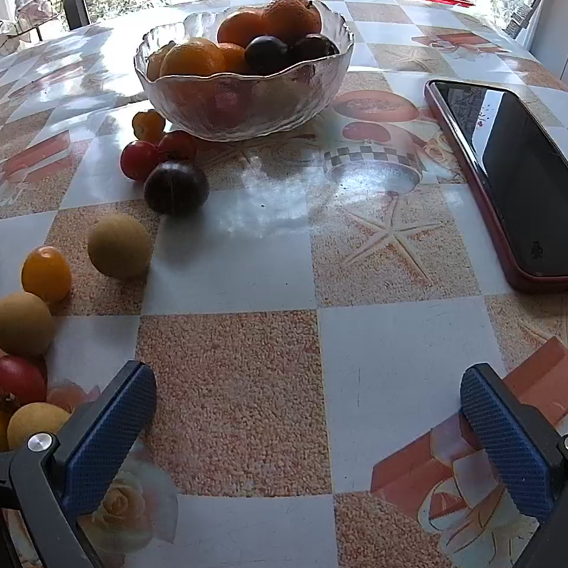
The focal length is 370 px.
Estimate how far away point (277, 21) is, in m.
0.182
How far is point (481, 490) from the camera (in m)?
0.090
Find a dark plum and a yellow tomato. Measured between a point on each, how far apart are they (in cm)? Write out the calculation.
Dark plum: at (176, 187), depth ≈ 14.2 cm
Yellow tomato: at (46, 273), depth ≈ 12.0 cm
Offset in the image plane ≈ 6.2 cm
Depth offset = 14.2 − 12.0 = 2.2 cm
Total distance = √(offset in the image plane² + depth offset²) = √(6.2² + 2.2²) = 6.6 cm
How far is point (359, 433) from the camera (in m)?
0.104
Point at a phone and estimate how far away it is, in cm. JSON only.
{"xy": [528, 176], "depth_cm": 16.4}
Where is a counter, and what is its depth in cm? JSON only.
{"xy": [238, 389], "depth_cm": 11.3}
